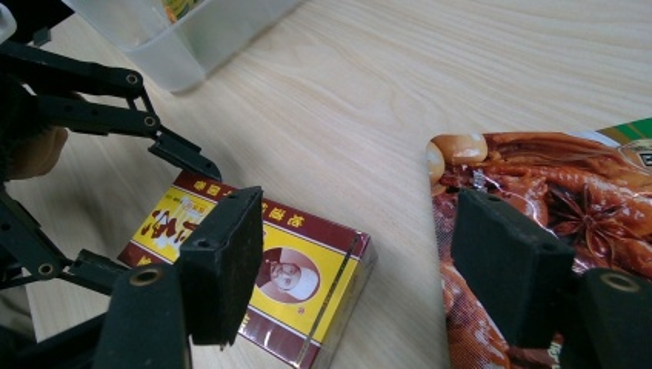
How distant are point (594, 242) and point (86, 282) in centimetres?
21.6

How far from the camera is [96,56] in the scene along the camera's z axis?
36.4cm

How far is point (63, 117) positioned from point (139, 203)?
0.280 feet

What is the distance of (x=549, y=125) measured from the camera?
17.1cm

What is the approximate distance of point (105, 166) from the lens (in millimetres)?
257

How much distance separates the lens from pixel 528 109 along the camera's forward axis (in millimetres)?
179

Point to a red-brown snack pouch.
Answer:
(554, 192)

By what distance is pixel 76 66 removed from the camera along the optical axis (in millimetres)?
153

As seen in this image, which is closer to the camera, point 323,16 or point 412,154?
point 412,154

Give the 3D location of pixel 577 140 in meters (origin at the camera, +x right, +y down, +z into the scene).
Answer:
(0.120, -0.021, 0.158)

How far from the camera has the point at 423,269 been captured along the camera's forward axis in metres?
0.151

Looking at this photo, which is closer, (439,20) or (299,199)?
(299,199)

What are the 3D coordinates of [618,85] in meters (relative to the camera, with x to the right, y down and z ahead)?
(0.152, -0.051, 0.172)

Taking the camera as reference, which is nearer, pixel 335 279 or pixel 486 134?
pixel 335 279

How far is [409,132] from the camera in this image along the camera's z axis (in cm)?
19.3

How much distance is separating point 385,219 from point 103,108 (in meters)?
0.148

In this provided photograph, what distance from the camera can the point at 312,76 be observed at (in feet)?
0.799

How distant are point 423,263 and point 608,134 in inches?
4.23
